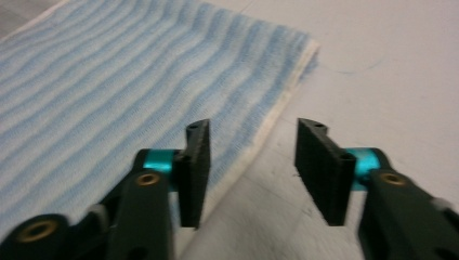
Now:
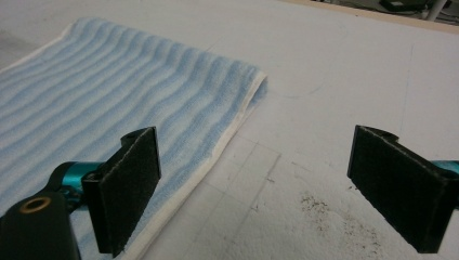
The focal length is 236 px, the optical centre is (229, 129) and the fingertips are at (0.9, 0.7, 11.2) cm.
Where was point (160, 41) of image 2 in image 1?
[185, 1]
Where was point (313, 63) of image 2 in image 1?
[371, 30]
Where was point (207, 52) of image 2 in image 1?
[242, 14]
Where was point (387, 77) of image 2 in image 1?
out of view
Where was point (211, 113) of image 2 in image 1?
[250, 90]
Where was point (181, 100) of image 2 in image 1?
[212, 73]
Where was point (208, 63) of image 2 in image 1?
[244, 28]
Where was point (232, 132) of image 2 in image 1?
[276, 116]
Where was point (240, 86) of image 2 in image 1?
[286, 58]
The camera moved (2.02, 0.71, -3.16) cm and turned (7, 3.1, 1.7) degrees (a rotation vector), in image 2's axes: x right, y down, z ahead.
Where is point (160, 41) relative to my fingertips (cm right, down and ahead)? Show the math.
In image 1: (185, 1)
Lens distortion: small
With the camera's turn undone = (185, 1) rotated by (-7, -3.1, -1.7) degrees = (171, 36)
Disparity in x = 171 − 160 = 11 px
Pixels from centre = 171 − 229 = -58 px
Depth = (focal length × move right − pixels from centre × move ahead) ÷ disparity = (236 × 2.02 − (-58) × (-3.16)) ÷ 11 = (476.72 − 183.28) ÷ 11 = 293.44 ÷ 11 = 26.7 cm
Right of the camera = (x − centre x) × depth ÷ focal length = (160 − 229) × 26.7 ÷ 236 = -7.8 cm
Down from the camera = (y − centre y) × depth ÷ focal length = (41 − 129) × 26.7 ÷ 236 = -10.0 cm
From the fingertips = (right, down, depth) − fingertips = (-7.8, -10.0, 26.7) − (0.9, 0.7, 11.2) = (-8.7, -10.7, 15.5) cm
If I closed now, would that point be between the fingertips? no
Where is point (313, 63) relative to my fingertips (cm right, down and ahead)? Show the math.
In image 1: (371, 30)
Lens distortion: small
With the camera's turn undone = (371, 30) rotated by (-7, -3.1, -1.7) degrees = (346, 61)
Disparity in x = 346 − 313 = 33 px
Pixels from centre = 346 − 229 = 117 px
Depth = (focal length × move right − pixels from centre × move ahead) ÷ disparity = (236 × 2.02 − 117 × (-3.16)) ÷ 33 = (476.72 − (-369.72)) ÷ 33 = 846.44 ÷ 33 = 25.6 cm
Right of the camera = (x − centre x) × depth ÷ focal length = (313 − 229) × 25.6 ÷ 236 = 9.1 cm
Down from the camera = (y − centre y) × depth ÷ focal length = (63 − 129) × 25.6 ÷ 236 = -7.2 cm
From the fingertips = (right, down, depth) − fingertips = (9.1, -7.2, 25.6) − (0.9, 0.7, 11.2) = (8.2, -7.9, 14.4) cm
If I closed now, would that point be between the fingertips? no
